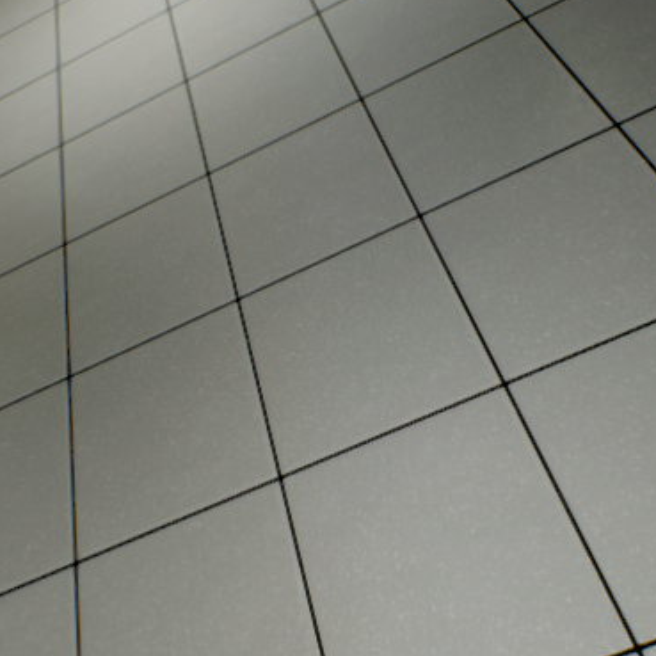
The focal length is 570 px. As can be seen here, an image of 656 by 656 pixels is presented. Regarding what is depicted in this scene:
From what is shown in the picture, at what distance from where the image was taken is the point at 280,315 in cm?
140

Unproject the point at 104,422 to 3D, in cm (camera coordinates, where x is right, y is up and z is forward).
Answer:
(-55, -24, 143)

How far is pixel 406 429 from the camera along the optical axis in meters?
1.14

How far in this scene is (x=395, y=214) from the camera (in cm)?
144

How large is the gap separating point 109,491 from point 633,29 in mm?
1723

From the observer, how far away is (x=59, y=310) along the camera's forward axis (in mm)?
1697

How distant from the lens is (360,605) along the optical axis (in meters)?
1.00

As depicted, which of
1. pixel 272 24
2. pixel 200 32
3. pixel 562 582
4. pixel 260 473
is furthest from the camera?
pixel 200 32

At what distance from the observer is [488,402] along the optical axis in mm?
1104

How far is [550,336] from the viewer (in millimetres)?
1128

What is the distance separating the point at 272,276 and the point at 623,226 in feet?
2.70

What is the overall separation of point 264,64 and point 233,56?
155 millimetres

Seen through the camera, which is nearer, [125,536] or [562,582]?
[562,582]

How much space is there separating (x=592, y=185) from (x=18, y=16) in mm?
2739

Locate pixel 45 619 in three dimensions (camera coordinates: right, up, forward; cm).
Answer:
(-60, -62, 121)

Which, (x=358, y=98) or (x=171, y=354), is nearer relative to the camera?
(x=171, y=354)

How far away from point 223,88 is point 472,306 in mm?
1234

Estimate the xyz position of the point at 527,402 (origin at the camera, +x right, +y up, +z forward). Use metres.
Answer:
(0.39, -0.15, 1.08)

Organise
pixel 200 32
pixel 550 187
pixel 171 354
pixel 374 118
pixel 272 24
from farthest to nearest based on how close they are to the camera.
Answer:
pixel 200 32, pixel 272 24, pixel 374 118, pixel 171 354, pixel 550 187

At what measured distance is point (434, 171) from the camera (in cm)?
146

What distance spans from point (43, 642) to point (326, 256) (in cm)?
106

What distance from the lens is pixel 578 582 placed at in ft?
2.92

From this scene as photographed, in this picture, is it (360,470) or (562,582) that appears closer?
(562,582)
